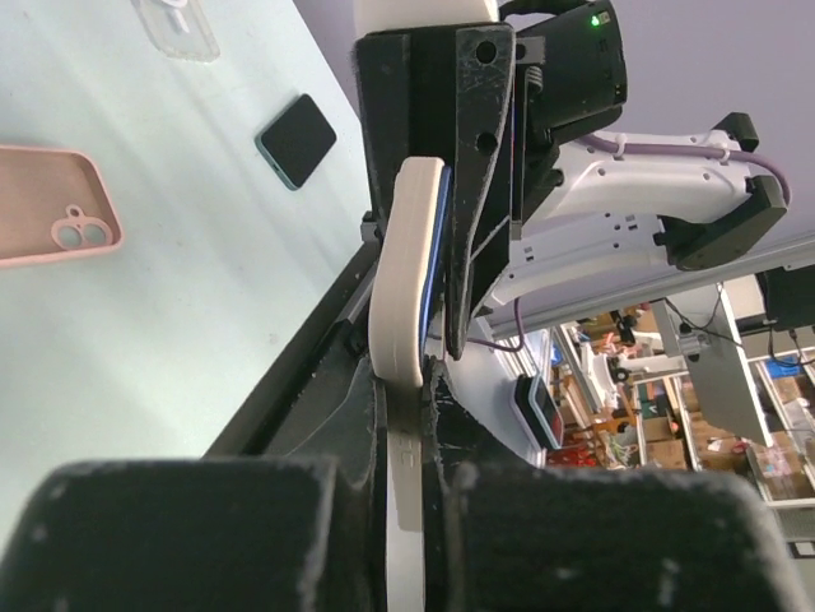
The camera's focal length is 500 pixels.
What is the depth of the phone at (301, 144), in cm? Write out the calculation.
True span ≈ 7.2 cm
Endpoints: (276, 118), (320, 163)
Apparent span = √((320 − 276)² + (163 − 118)²) = 63 px
Depth = focal length × true span ÷ apparent span = 500 × 7.2 ÷ 63 = 57.1 cm
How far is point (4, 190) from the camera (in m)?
0.309
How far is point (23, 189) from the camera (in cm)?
31.8
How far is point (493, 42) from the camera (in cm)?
18.6
